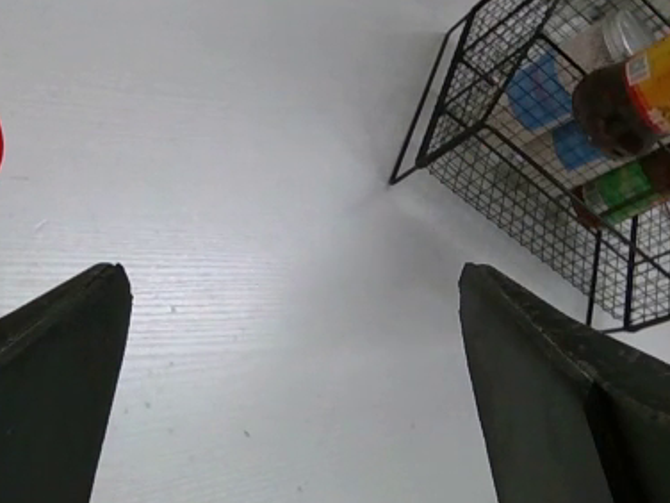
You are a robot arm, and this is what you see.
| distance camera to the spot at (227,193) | 0.493 meters |
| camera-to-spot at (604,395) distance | 0.083 meters |
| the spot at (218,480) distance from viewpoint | 0.420 meters |
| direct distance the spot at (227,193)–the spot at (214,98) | 0.077 meters |
